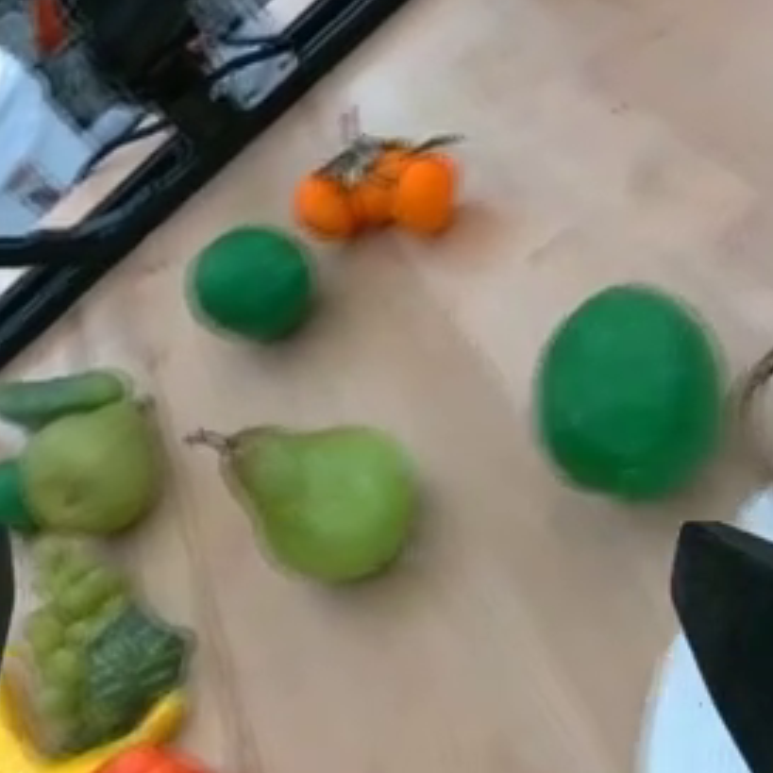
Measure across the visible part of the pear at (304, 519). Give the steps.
True size ≈ 6.4 cm
Opposite edges: (301, 433), (306, 577)
Apparent size = √((306 − 301)² + (577 − 433)²) = 144 px
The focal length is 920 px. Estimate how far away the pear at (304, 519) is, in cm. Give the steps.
Depth = focal length × true size ÷ apparent size = 920 × 6.4 ÷ 144 = 40.9 cm
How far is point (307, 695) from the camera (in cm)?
41.4
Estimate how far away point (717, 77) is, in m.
0.450
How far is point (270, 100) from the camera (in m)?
0.708
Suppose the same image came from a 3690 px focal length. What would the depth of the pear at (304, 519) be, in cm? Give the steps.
Depth = focal length × true size ÷ apparent size = 3690 × 6.4 ÷ 144 = 164.0 cm
